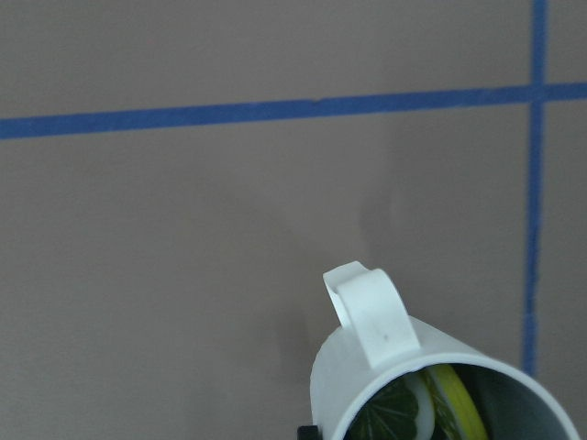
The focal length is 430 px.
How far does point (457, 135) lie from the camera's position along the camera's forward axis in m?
0.246

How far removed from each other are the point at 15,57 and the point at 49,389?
17.5 centimetres

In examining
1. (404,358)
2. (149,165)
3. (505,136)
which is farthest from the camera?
(505,136)

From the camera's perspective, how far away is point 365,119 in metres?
0.237

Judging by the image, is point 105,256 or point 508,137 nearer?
point 105,256

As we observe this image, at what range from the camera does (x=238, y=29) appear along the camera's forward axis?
0.723 ft

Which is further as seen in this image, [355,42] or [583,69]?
[583,69]

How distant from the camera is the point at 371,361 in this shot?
0.156 m

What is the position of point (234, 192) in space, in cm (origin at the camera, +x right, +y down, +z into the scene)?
(-3.2, -1.7, 23.3)

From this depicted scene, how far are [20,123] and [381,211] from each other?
19.5 centimetres

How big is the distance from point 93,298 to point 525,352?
10.40 inches

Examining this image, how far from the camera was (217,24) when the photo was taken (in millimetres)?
218

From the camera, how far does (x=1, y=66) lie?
20.7 centimetres

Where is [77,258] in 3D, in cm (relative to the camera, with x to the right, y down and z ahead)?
(-11.5, 1.9, 22.6)

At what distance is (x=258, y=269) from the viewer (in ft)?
0.790

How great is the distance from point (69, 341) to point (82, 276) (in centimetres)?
3.7

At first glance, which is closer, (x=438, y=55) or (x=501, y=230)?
(x=438, y=55)

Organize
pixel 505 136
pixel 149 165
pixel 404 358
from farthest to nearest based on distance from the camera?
pixel 505 136 → pixel 149 165 → pixel 404 358

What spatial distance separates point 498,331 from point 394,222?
0.330 feet

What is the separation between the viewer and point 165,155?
225 millimetres

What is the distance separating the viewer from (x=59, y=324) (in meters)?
0.230

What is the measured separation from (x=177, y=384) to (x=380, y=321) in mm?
141

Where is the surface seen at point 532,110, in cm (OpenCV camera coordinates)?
(14.1, -6.6, 25.1)
